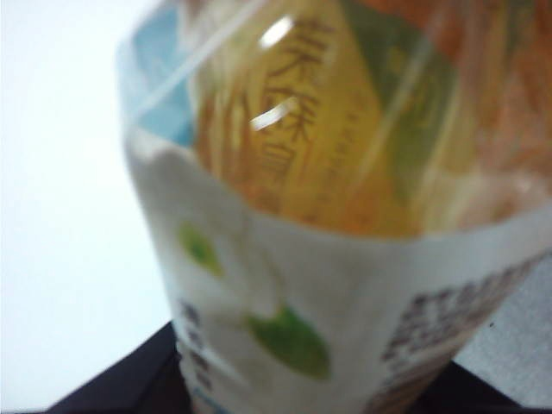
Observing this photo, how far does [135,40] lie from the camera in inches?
16.07

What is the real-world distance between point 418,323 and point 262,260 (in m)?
0.11

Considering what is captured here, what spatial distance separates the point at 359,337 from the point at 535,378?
241 mm

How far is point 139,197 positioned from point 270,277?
23.7 centimetres

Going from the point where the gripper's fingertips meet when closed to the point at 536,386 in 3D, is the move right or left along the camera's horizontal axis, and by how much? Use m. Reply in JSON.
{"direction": "right", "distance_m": 0.174}

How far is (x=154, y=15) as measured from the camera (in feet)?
1.30

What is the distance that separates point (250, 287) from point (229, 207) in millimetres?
74

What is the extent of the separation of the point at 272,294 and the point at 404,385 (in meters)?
0.14

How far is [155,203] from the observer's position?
0.33 metres

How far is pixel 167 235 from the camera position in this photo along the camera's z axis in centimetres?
26.5

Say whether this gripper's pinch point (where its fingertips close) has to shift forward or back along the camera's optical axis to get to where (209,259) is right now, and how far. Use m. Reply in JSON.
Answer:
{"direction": "forward", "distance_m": 0.137}

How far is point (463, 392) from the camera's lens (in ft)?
0.23

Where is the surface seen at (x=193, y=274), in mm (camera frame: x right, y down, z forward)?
(-54, 41, 237)

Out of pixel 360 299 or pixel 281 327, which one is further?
pixel 360 299

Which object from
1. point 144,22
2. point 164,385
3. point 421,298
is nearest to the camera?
point 164,385

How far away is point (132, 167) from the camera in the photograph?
42.5 centimetres

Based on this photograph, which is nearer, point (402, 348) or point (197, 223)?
point (402, 348)

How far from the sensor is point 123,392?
0.236 feet

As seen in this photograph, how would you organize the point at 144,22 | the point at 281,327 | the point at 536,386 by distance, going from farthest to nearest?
1. the point at 144,22
2. the point at 536,386
3. the point at 281,327

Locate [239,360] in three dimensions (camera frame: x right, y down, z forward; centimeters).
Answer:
(-1.5, 5.3, 13.5)

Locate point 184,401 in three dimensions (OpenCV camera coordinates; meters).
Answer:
(-0.022, 0.044, 0.090)

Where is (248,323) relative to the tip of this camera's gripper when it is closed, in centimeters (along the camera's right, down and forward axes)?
(-1.8, 3.1, 8.0)

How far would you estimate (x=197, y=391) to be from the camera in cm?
9.4

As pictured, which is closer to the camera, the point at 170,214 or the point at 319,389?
the point at 319,389

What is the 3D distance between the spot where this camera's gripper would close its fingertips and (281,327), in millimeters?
78

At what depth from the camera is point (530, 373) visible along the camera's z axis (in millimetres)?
269

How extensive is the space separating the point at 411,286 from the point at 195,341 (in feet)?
0.55
